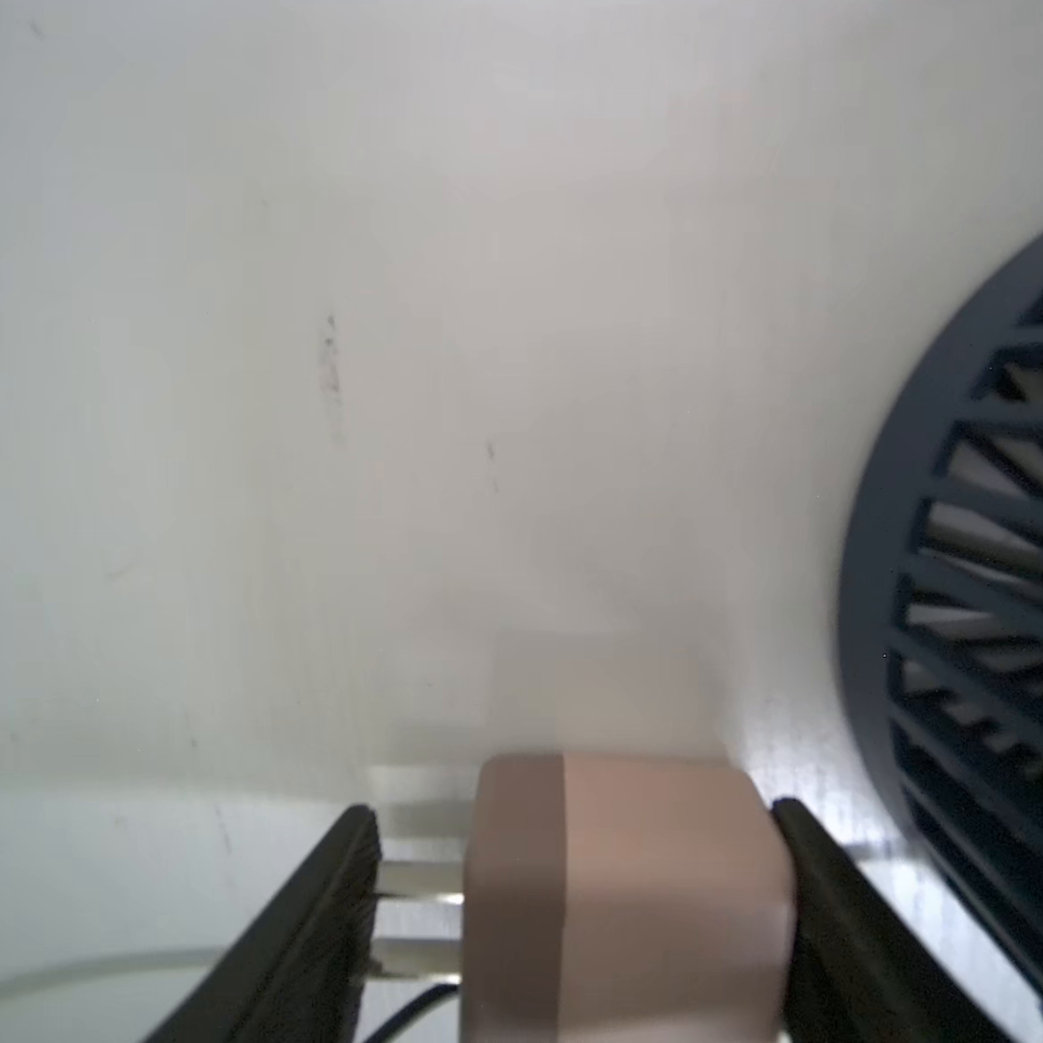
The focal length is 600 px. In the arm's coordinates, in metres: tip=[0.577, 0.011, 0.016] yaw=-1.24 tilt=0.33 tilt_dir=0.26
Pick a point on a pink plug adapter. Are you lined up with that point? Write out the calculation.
Pink plug adapter: pixel (653, 898)
Where the gripper would land: (573, 835)
Offset right in the picture ≈ 0.009 m
Offset up in the picture ≈ 0.008 m (measured parallel to the ground, though from here the point appears below the landing spot)
Picture right, in the arm's axes = (cos(yaw), sin(yaw)) = (cos(-1.24), sin(-1.24)) = (0.325, -0.946)
Picture up, in the arm's axes = (-sin(yaw), cos(yaw)) = (0.946, 0.325)
Move = offset right × picture right + offset up × picture up = 0.009 × (0.325, -0.946) + 0.008 × (0.946, 0.325) = (0.010, -0.006) m
Target = tip + move = (0.577, 0.011) + (0.010, -0.006) = (0.587, 0.005) m
Distance to move = √(0.010² + (-0.006)²) = 0.012 m
Lined up (within 0.02 m)? 0.012 < 0.02, so yes
